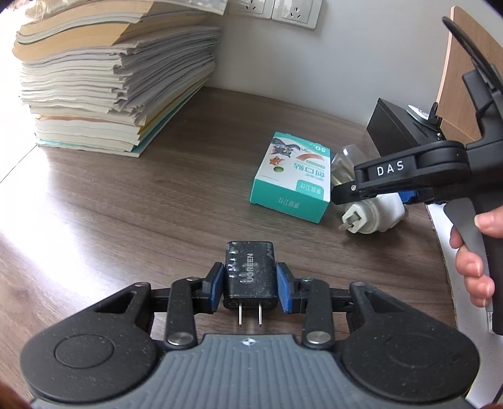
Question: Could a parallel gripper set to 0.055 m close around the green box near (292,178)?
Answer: no

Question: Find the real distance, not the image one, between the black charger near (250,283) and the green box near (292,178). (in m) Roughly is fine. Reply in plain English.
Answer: In the real scene, the black charger near (250,283) and the green box near (292,178) are separated by 0.11 m, point to point.

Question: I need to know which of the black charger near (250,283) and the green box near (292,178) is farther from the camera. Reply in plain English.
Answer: Looking at the black charger near (250,283) and the green box near (292,178), the one further back is the green box.

